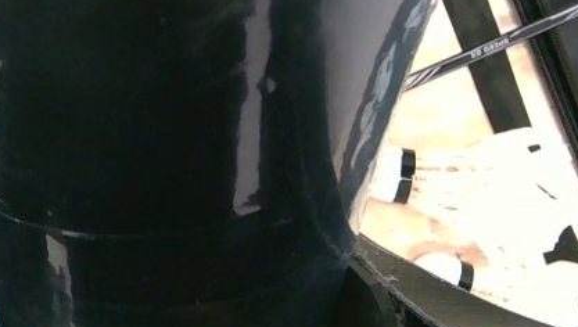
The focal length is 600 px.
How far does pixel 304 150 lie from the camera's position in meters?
0.074

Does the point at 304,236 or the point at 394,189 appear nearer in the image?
the point at 304,236

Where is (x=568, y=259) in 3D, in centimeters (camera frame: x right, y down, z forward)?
(13.8, 4.8, 33.8)

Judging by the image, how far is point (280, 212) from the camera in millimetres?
78

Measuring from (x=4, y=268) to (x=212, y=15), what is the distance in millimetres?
47

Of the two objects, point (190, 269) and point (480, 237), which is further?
point (480, 237)

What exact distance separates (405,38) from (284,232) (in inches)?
1.13

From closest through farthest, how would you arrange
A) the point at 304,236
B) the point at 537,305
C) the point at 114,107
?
the point at 114,107
the point at 304,236
the point at 537,305

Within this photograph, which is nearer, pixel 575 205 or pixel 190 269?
pixel 190 269

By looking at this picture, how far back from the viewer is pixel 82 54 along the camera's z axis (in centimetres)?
5.5

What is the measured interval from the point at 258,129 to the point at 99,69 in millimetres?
19

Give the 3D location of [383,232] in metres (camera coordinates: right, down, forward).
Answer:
(0.044, 0.033, 0.313)

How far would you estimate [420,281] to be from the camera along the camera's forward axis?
10.1 cm

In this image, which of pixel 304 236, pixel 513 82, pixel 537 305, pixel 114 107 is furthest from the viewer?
pixel 513 82

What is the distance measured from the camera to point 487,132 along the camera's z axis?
32.8cm

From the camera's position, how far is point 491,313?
9.0 cm

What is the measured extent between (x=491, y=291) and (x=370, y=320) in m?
0.211

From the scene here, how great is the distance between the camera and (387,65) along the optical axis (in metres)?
0.075

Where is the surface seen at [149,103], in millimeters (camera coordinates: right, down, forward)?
(-14, -6, 60)

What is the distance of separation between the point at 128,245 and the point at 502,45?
263 mm

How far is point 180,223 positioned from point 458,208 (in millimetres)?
235

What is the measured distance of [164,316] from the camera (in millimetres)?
81

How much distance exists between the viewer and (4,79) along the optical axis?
0.185ft
